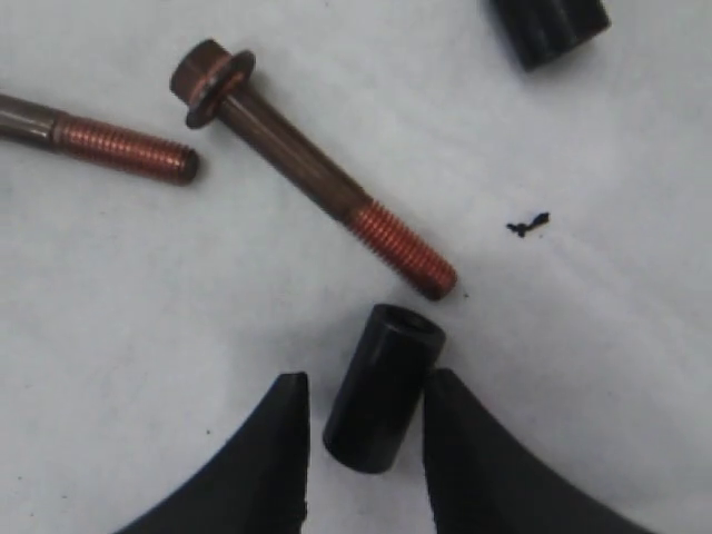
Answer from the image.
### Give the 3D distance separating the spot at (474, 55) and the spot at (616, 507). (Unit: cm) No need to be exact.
about 12 cm

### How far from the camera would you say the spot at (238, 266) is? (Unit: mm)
about 131 mm

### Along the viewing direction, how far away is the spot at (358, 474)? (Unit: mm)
about 139 mm

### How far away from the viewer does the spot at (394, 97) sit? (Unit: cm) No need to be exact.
about 12 cm

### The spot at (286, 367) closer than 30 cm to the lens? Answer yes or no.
yes

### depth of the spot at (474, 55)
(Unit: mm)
about 121 mm

